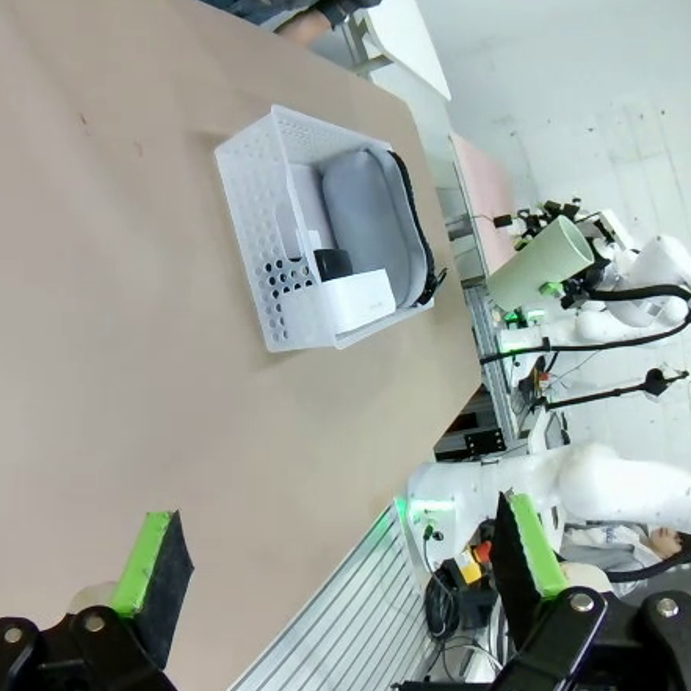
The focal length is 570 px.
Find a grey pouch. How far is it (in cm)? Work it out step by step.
Position in the image: (362, 220)
Edges: (354, 150), (401, 309)
Size in the image = √((401 - 354)² + (309 - 150)²) = 166 px
Actual size ≈ 19.0 cm
Distance = focal length · actual size / size in the image = 570 · 19.0 / 166 = 65.2 cm
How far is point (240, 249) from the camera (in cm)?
49.5
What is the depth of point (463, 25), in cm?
262.1
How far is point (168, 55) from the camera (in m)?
0.454
